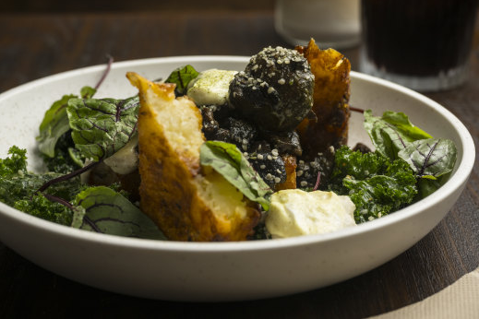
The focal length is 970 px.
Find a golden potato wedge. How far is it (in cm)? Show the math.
Location: (183, 172)
Edge pixels: (133, 73), (218, 239)
Size in the image = √((218 − 133)² + (239 − 73)²) = 186 px
Actual size ≈ 8.1 cm
Depth = focal length × actual size ÷ size in the image = 970 × 8.1 ÷ 186 = 42.2 cm
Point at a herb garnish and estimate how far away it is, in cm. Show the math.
Location: (235, 171)
Edge pixels: (204, 143), (269, 200)
Size in the image = √((269 − 204)² + (200 − 143)²) = 86 px
Actual size ≈ 3.7 cm
Depth = focal length × actual size ÷ size in the image = 970 × 3.7 ÷ 86 = 41.7 cm
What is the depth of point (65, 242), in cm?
39.1
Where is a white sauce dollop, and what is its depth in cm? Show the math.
Location: (308, 213)
Edge pixels: (266, 218), (354, 209)
Size in the image = √((354 − 266)² + (218 − 209)²) = 88 px
Actual size ≈ 3.9 cm
Depth = focal length × actual size ÷ size in the image = 970 × 3.9 ÷ 88 = 43.0 cm
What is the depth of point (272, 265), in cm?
38.6
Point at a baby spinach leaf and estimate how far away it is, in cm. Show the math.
Location: (112, 215)
Edge pixels: (74, 201), (165, 237)
Size in the image = √((165 − 74)² + (237 − 201)²) = 98 px
Actual size ≈ 4.4 cm
Depth = focal length × actual size ÷ size in the image = 970 × 4.4 ÷ 98 = 43.6 cm
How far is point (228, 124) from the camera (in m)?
0.475
